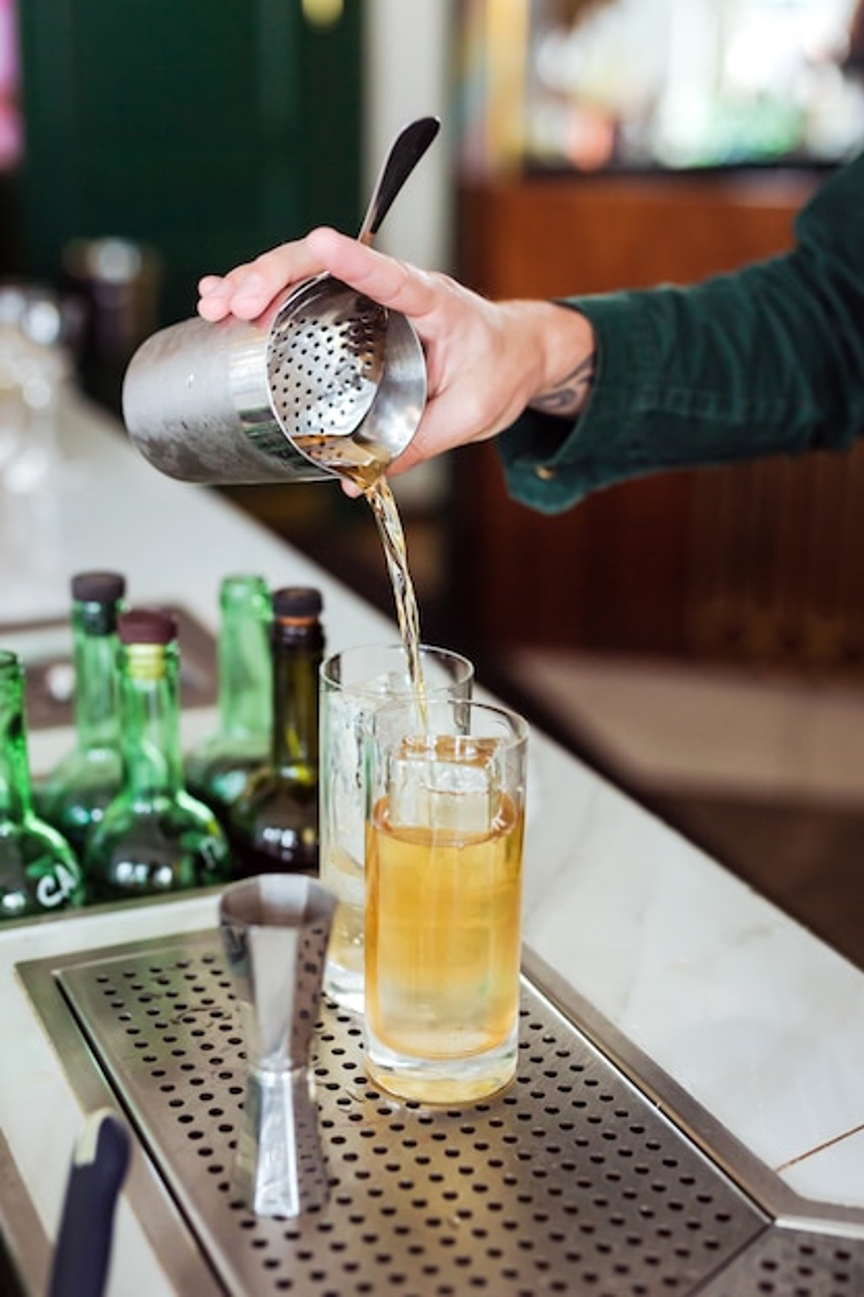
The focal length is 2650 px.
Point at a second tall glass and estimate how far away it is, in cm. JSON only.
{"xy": [349, 782], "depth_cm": 105.4}
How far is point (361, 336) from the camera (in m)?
1.12
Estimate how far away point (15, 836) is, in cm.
112.8
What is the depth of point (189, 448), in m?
1.11
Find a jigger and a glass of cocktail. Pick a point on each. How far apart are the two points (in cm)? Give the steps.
Jigger: pixel (278, 1036), depth: about 91.3 cm
Glass of cocktail: pixel (444, 898), depth: about 96.9 cm
Difference across the image: about 7.1 cm
Depth difference = 96.9 - 91.3 = 5.6 cm
Total distance = sqrt(difference across the image^2 + depth difference^2) = sqrt(7.1^2 + 5.6^2) = 9.0 cm
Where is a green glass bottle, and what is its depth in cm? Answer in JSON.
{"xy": [152, 782], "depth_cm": 113.8}
